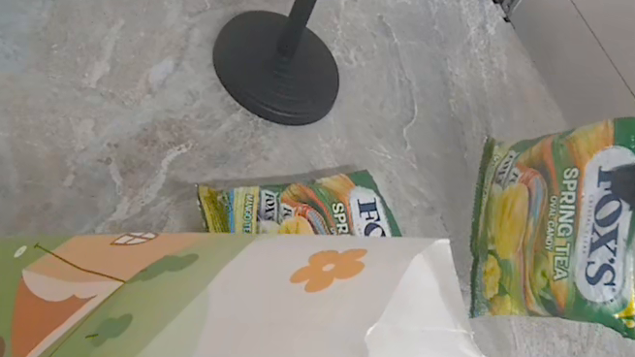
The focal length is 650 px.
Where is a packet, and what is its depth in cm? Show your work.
Position in the image: (555, 234)
Endpoints: (552, 316), (566, 130)
Apparent size = sqrt((566 - 552)^2 + (316 - 130)^2) = 187 px
Real size ≈ 12.6 cm
Depth = focal length * real size / apparent size = 650 * 12.6 / 187 = 43.8 cm
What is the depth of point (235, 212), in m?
0.472
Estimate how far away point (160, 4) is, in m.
0.545
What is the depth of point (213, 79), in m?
0.535
